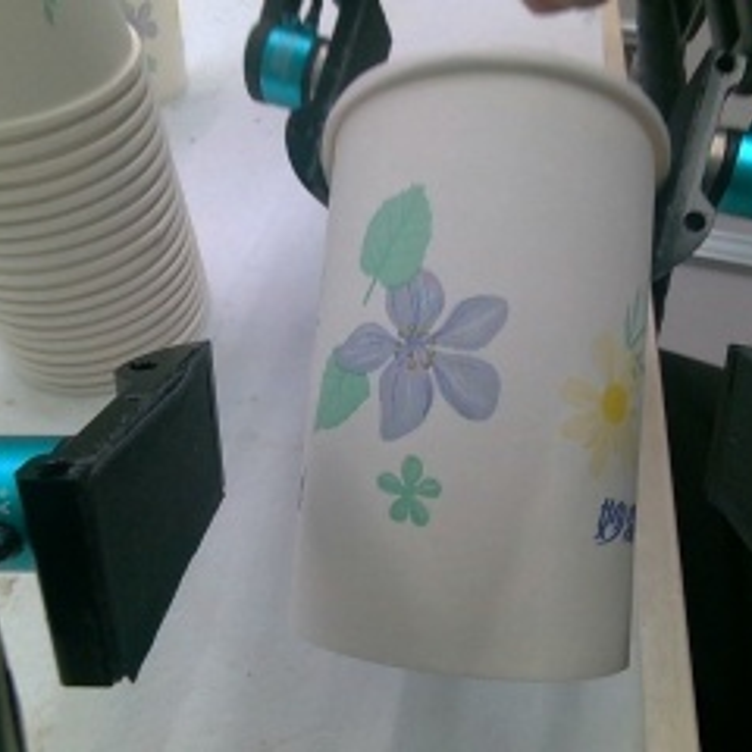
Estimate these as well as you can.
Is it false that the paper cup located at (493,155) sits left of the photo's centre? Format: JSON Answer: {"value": "yes"}
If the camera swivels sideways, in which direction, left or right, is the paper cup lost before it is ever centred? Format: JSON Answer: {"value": "left"}
